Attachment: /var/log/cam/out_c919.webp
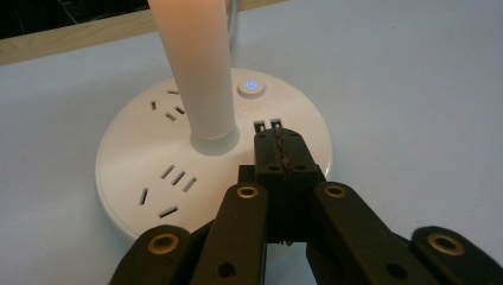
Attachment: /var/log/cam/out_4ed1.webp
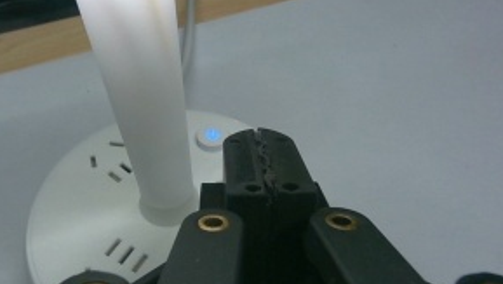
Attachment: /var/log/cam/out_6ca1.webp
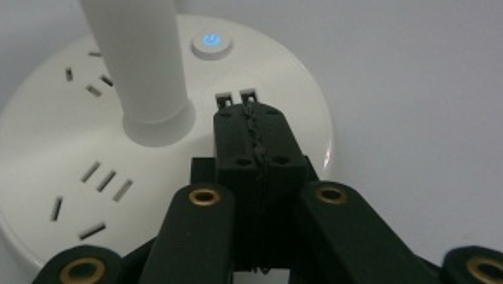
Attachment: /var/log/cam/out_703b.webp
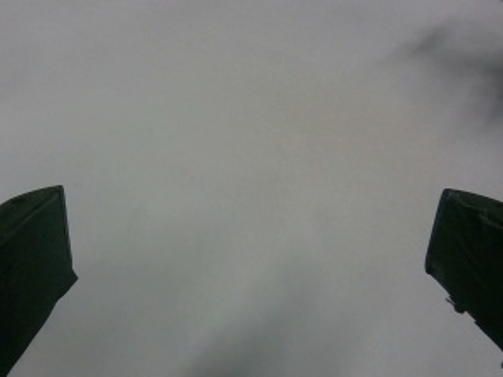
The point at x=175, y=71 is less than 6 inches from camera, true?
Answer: No
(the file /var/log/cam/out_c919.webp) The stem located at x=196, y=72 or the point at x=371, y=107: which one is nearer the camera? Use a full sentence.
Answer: Measured from the camera, the closer of the stem located at x=196, y=72 and the point at x=371, y=107 is the stem located at x=196, y=72.
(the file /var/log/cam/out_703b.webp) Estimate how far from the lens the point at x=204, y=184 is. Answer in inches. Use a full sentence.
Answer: The estimated depth of the point at x=204, y=184 from the camera is 8.3 inches.
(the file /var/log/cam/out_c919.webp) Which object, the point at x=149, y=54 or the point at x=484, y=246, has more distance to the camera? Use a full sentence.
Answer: Of the point at x=149, y=54 and the point at x=484, y=246, the one sitting further away is the point at x=149, y=54.
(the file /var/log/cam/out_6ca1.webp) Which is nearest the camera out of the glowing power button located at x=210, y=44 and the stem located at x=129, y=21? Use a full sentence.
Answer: Weighing the glowing power button located at x=210, y=44 against the stem located at x=129, y=21 for camera distance, the nearer is the stem.
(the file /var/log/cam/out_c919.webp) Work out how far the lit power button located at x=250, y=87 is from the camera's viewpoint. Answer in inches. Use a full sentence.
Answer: The camera sees the lit power button located at x=250, y=87 at a depth of 5.8 inches.
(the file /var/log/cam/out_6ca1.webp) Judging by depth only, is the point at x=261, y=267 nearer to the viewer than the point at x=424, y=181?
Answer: Yes
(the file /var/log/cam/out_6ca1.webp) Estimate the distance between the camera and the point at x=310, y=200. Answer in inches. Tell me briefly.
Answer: The depth of the point at x=310, y=200 is 2.9 inches.
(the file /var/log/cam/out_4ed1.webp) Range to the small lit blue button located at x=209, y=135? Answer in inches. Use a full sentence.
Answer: The z-distance from the camera to the small lit blue button located at x=209, y=135 is 7.0 inches.
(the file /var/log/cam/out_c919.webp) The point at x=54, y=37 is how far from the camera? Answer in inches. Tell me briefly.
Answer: The point at x=54, y=37 is at a depth of 10.9 inches.
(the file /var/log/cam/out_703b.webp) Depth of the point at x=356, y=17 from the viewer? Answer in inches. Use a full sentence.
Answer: From the lens, the point at x=356, y=17 is about 15.6 inches away.
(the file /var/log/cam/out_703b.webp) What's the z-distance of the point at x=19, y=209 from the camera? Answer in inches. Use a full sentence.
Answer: Along the camera's viewing axis, the point at x=19, y=209 is 2.8 inches out.
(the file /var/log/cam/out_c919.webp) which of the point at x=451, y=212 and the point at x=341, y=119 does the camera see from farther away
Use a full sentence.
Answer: Of the point at x=451, y=212 and the point at x=341, y=119, the one with the larger depth is the point at x=341, y=119.
